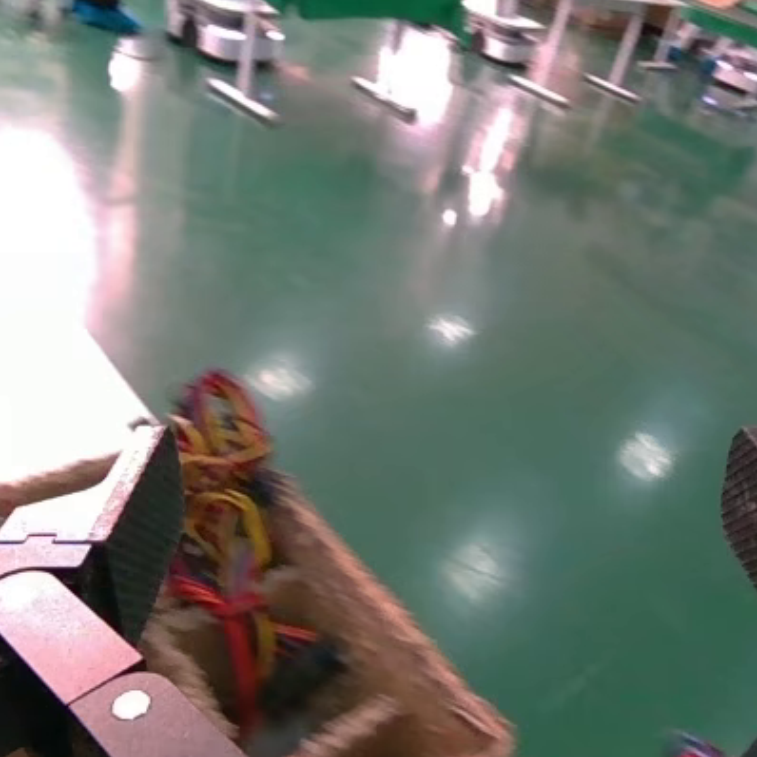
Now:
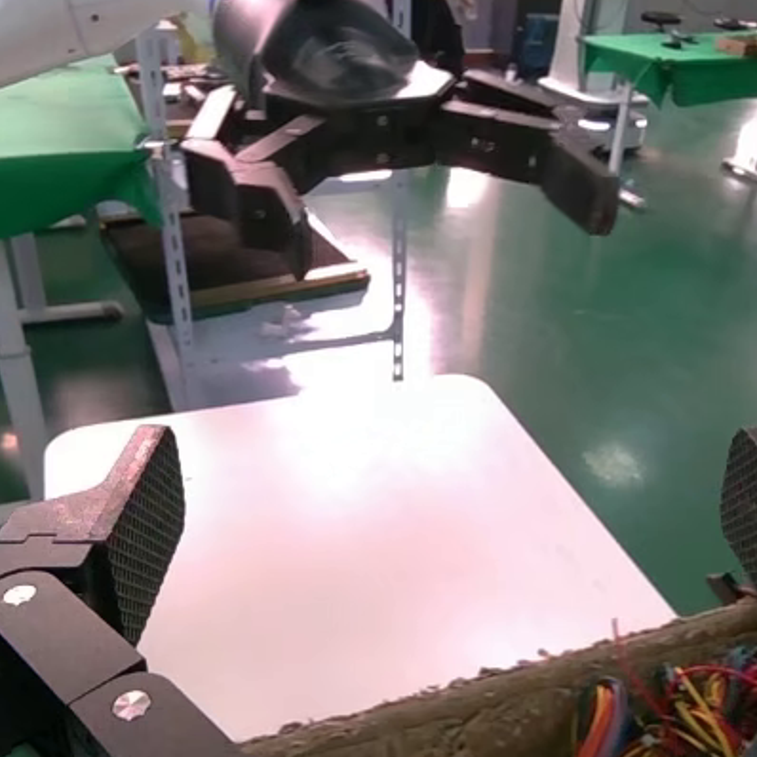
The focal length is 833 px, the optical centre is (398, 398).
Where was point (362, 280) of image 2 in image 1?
out of view
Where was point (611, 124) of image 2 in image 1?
[241, 33]
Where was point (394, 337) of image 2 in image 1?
out of view
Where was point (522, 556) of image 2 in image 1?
[52, 448]
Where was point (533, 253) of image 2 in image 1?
[160, 162]
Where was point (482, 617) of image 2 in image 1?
hidden
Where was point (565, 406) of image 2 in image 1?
[185, 316]
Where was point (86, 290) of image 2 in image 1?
out of view
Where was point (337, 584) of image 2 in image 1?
out of view
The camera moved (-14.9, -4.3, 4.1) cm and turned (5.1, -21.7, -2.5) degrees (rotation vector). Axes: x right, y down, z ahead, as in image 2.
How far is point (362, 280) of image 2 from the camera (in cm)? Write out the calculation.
Match in image 1: out of view, so can't triangulate
Estimated depth ≈ 184.0 cm
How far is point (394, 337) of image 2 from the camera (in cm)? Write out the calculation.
Match in image 1: out of view, so can't triangulate
Estimated depth ≈ 178.8 cm
